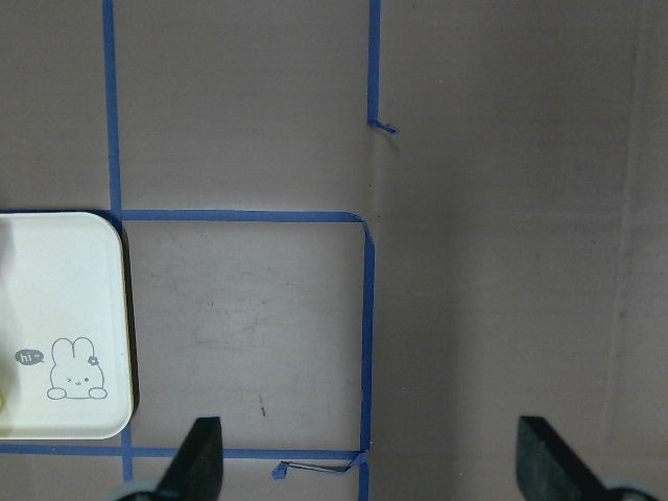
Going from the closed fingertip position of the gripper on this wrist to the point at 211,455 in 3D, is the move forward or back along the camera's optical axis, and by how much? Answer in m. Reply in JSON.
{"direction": "back", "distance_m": 0.027}

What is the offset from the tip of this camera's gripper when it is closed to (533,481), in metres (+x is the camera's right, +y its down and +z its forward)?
(0.042, 0.005, -0.028)

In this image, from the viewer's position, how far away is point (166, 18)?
436 millimetres

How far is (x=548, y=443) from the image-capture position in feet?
0.41

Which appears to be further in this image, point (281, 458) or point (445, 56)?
point (281, 458)

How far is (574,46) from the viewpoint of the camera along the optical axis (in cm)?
43.7

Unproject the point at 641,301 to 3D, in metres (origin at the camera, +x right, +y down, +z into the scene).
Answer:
(0.294, 0.047, 0.466)

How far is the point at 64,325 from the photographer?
472mm

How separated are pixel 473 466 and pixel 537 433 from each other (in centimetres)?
40.3

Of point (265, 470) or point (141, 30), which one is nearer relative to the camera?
point (141, 30)

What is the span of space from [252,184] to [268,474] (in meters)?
0.29

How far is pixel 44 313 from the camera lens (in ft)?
1.54

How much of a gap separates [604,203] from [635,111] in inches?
3.43

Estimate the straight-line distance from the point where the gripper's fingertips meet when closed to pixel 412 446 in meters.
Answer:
0.36

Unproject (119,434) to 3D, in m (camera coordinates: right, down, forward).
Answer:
(-0.219, 0.184, 0.487)

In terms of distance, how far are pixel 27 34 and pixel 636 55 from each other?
0.55m

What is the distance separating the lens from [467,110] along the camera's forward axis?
1.457ft

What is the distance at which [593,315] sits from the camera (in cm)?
46.8

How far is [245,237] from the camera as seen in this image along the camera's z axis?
0.46m

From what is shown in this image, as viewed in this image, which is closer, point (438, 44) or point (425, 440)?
point (438, 44)

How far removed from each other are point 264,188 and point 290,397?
0.21 meters

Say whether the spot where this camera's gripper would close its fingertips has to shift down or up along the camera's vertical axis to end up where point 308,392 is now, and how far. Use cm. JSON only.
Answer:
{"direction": "down", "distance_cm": 8.2}

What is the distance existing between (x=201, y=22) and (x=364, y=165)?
0.640 ft

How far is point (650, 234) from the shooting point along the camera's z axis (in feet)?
1.50

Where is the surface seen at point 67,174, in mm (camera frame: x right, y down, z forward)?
(-253, -73, 455)
